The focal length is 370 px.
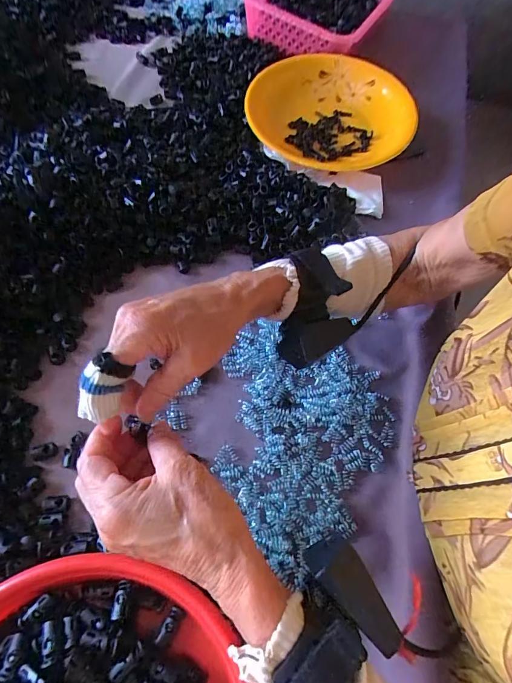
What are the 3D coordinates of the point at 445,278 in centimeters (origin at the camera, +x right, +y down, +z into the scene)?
(17.1, -5.6, 33.7)

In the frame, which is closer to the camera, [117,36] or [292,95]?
[292,95]

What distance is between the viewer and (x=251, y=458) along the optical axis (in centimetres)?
34.9

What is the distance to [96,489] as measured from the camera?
0.209m

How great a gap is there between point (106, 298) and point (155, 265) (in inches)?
2.70

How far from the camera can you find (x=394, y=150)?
522 millimetres

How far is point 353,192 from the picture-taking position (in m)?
0.513

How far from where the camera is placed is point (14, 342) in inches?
14.73

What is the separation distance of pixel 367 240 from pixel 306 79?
16.85 inches

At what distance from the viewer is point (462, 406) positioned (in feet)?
0.877

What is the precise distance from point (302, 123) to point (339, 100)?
88 millimetres

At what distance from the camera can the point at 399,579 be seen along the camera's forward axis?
0.962 ft

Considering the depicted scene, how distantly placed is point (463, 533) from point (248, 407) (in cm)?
20.9

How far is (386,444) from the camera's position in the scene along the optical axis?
361 millimetres

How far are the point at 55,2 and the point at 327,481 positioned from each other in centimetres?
90.6

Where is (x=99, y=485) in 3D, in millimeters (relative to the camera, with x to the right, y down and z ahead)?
(-90, 84, 210)

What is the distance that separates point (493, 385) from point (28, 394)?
1.325 ft

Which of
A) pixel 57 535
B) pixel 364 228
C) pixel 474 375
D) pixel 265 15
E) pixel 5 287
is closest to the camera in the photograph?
pixel 474 375

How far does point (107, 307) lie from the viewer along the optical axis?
1.408ft

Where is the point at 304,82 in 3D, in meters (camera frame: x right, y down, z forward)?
(0.077, -0.409, 0.615)

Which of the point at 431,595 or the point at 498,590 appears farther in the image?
the point at 431,595

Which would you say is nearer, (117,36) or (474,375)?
(474,375)

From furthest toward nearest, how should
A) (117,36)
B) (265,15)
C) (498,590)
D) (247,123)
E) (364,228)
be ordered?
(117,36), (265,15), (247,123), (364,228), (498,590)
